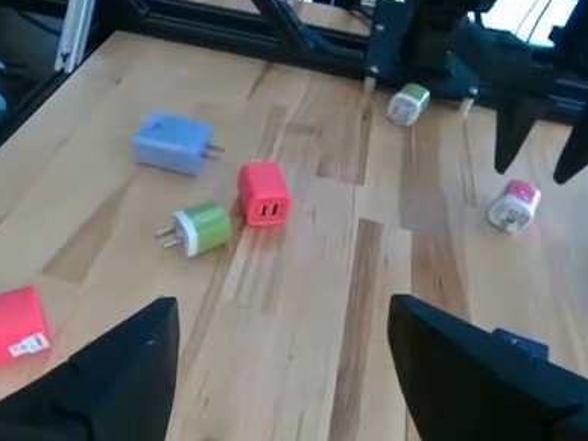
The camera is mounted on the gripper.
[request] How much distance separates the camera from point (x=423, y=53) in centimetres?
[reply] 54.8 centimeters
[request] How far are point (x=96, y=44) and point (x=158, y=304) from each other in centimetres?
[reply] 53.8 centimeters
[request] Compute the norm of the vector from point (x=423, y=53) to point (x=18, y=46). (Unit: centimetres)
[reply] 85.5 centimeters
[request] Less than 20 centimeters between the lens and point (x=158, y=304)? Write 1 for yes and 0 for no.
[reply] 1
